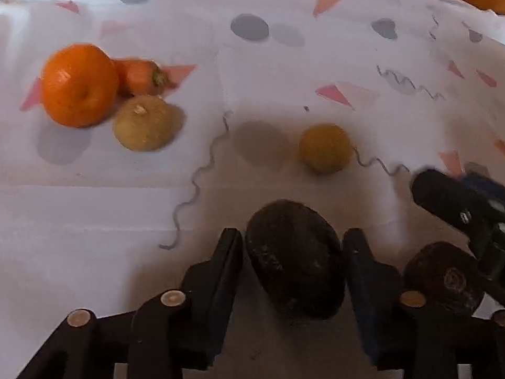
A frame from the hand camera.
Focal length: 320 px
Operator: For a viewer looking at a mirror reflection of this photo, which item sits on the right-hand side, the yellowish round fruit at pixel [325, 148] or the kiwi?
Robot: the kiwi
Operator: Which direction should the kiwi be nudged, left or right, to bring it sideways toward the dark avocado in the picture?
Robot: right
Operator: If this photo were flipped upside down, would the yellowish round fruit at pixel [325, 148] appear below the dark avocado?
Robot: yes
